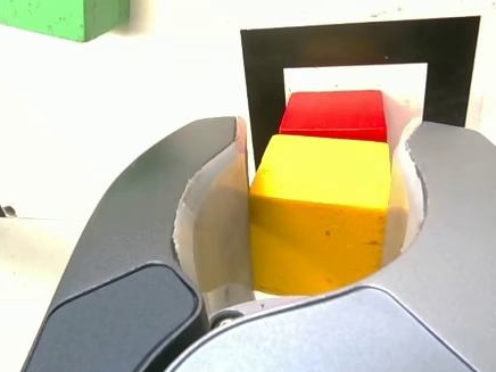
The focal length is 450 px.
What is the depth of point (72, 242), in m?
0.286
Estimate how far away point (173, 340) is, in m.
0.063
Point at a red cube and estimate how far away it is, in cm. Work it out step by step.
Location: (336, 114)
Edges: (286, 109), (384, 116)
Span in the image = √((384 − 286)² + (116 − 109)²) = 98 px
Actual span ≈ 3.9 cm
Distance = focal length × actual span / span in the image = 450 × 3.9 / 98 = 17.9 cm
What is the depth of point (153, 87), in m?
0.219
